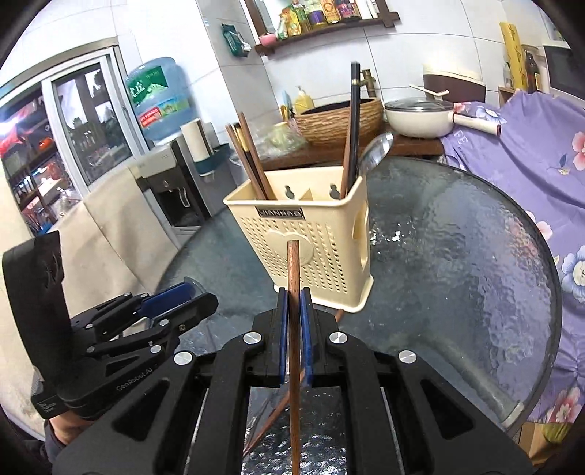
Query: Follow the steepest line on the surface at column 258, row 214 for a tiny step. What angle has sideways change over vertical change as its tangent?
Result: 3°
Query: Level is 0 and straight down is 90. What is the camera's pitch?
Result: 35°
